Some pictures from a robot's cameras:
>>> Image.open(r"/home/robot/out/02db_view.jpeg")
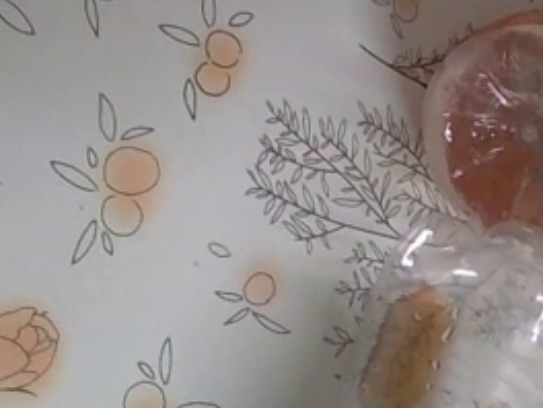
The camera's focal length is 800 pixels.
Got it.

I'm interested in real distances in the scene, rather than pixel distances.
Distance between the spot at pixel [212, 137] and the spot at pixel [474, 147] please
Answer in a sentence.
The distance is about 2.5 in.
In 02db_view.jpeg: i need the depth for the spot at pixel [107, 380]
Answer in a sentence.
It's roughly 7.2 in from the lens.
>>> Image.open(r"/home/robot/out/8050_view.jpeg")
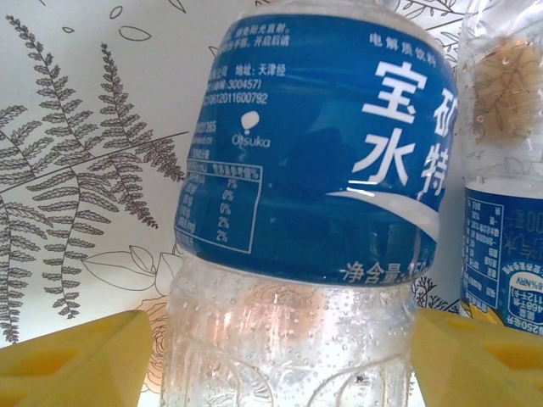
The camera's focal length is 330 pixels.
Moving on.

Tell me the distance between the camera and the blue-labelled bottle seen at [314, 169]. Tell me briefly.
About 2.2 in from the camera.
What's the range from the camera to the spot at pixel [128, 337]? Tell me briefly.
About 3.1 in.
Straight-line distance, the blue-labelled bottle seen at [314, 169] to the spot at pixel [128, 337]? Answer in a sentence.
That's roughly 2.4 in.
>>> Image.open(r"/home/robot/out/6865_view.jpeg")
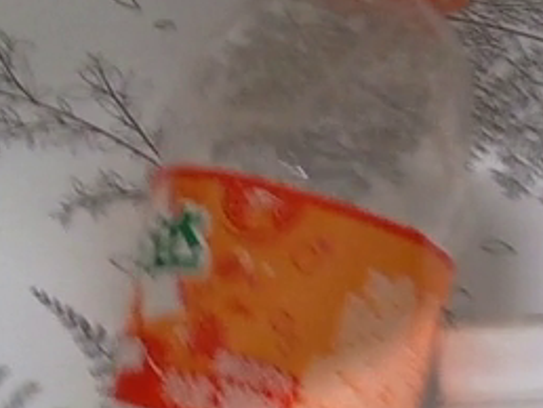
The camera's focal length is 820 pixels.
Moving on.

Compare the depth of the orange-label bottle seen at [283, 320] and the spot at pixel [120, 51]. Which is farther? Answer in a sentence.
The spot at pixel [120, 51] sits farther back.
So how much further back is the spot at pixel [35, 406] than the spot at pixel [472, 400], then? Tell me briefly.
Estimated 1.8 in.
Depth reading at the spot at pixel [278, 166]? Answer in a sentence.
It's about 5.3 in away.
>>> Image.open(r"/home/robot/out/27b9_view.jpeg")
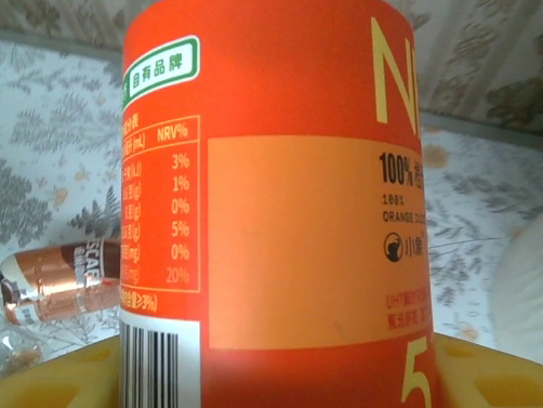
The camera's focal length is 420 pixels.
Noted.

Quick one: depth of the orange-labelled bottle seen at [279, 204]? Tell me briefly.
2.4 in.
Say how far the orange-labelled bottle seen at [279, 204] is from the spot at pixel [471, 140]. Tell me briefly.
17.1 in
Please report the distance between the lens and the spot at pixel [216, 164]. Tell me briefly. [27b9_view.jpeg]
2.4 in, roughly.
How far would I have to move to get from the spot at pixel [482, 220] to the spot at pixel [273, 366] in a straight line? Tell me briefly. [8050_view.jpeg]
Roughly 2.9 in.
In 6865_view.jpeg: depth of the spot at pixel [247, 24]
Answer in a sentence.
It's 6.2 in away.
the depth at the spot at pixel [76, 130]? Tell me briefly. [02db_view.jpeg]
Estimated at 7.0 in.
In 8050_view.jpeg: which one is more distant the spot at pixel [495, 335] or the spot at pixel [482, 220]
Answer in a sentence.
It's the spot at pixel [482, 220].
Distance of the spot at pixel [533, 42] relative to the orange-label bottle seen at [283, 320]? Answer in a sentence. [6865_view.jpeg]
I get 3.7 in.
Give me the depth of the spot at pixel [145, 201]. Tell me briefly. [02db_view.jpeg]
Approximately 7.3 in.
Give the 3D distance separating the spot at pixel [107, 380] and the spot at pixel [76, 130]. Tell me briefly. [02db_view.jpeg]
Roughly 2.1 in in a straight line.
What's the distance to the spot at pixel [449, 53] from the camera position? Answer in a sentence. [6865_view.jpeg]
The camera is 5.6 in from the spot at pixel [449, 53].
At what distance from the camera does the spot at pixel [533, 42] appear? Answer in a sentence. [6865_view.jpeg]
It's 7.2 in away.
